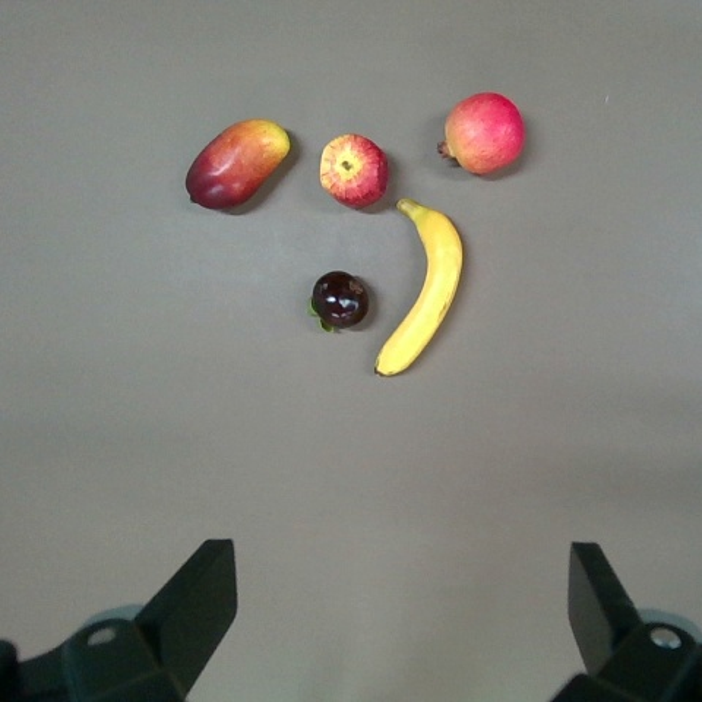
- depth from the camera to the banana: 59 cm
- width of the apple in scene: 7 cm
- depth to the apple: 56 cm
